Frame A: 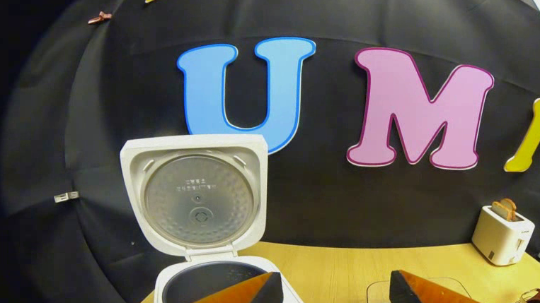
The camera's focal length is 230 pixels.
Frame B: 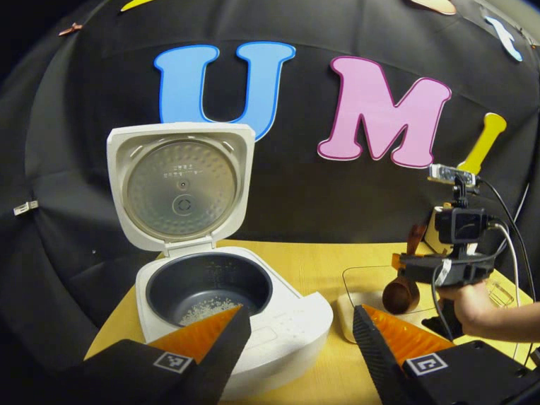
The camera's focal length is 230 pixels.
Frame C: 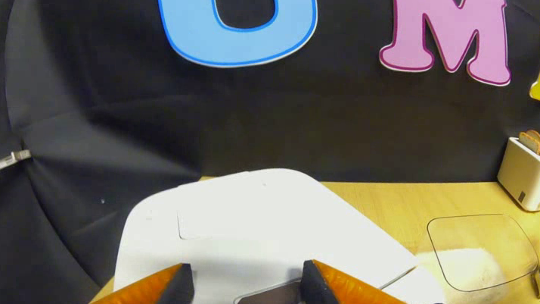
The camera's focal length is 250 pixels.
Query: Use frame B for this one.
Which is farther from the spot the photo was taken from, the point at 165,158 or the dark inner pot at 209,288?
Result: the dark inner pot at 209,288
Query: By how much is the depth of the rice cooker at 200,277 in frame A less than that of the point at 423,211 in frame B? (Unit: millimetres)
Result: 292 mm
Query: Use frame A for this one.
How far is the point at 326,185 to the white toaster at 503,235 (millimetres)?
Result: about 557 mm
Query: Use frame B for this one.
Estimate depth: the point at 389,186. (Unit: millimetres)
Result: about 597 mm
